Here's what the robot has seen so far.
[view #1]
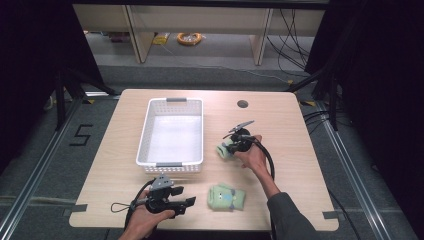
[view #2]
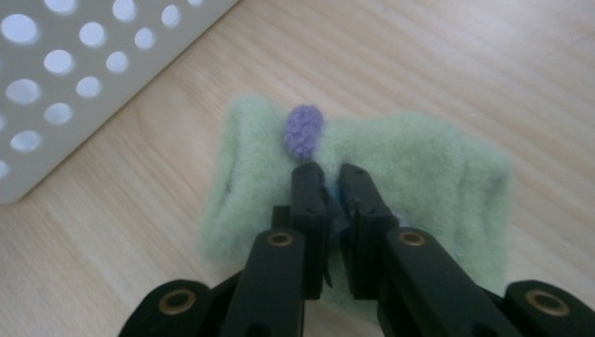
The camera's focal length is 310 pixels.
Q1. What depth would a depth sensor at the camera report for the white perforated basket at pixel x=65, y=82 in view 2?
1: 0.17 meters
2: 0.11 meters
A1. 2: 0.11 meters

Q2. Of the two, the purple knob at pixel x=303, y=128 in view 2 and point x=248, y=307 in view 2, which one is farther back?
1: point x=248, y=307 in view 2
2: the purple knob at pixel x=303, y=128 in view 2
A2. 2: the purple knob at pixel x=303, y=128 in view 2

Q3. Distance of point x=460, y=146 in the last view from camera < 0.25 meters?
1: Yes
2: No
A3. 1: Yes

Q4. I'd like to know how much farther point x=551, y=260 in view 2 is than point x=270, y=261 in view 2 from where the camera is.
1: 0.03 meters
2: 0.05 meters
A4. 2: 0.05 meters

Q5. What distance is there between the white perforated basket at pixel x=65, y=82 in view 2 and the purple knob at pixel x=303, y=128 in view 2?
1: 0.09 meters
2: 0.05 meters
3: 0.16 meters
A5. 1: 0.09 meters

